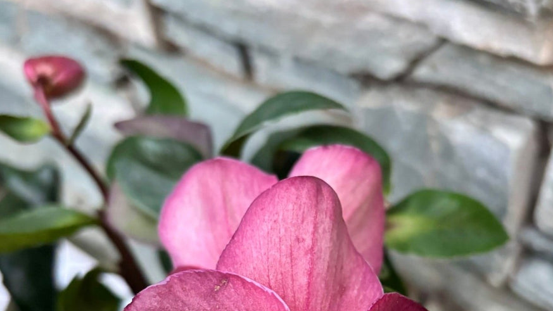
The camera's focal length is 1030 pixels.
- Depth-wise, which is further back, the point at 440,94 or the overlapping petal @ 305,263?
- the point at 440,94
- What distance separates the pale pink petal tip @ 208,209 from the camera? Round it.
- ~8 in
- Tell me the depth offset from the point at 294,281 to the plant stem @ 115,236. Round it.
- ~4 in
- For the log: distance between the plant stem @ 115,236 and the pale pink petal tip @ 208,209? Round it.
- ~3 in
